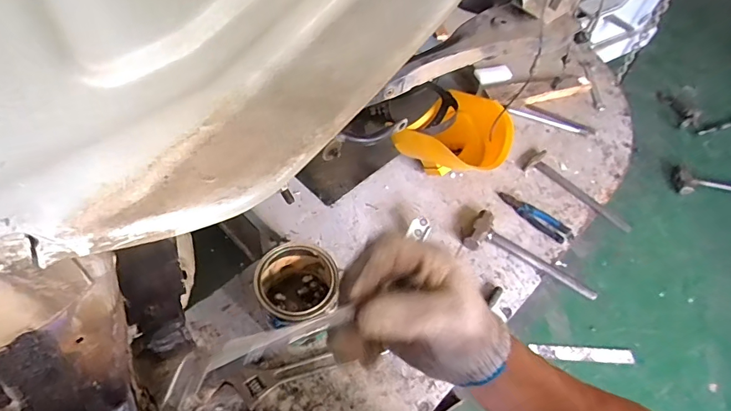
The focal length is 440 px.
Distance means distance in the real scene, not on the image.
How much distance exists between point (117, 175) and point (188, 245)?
1.751ft

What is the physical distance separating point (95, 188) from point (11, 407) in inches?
4.22

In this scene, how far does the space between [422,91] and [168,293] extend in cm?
183.2

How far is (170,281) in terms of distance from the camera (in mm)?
324

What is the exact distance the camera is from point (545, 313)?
5.176 feet

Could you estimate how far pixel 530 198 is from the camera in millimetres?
1215

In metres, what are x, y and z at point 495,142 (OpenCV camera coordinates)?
(0.337, -0.164, 1.149)

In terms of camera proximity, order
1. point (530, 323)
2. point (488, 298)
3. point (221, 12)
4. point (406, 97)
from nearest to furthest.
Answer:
point (221, 12) → point (488, 298) → point (530, 323) → point (406, 97)

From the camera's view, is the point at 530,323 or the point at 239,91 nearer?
the point at 239,91

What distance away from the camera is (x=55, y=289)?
0.443ft

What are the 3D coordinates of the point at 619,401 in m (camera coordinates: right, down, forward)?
(0.213, 0.164, 0.371)

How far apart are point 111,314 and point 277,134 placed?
10.0cm

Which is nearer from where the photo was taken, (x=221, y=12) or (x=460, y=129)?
(x=221, y=12)

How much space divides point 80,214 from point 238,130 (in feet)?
0.158

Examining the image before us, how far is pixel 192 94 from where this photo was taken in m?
0.121

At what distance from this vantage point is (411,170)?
125.5 cm

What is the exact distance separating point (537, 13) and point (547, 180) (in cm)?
47.0

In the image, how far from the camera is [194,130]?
0.423ft

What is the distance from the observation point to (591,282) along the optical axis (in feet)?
5.660

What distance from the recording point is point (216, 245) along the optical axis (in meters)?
1.640

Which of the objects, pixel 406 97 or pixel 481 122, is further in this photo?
pixel 406 97

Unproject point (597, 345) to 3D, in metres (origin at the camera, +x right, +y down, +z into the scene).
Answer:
(0.817, 0.495, 1.566)

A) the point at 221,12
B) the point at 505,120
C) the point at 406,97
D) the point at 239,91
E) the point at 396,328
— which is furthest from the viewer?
the point at 406,97
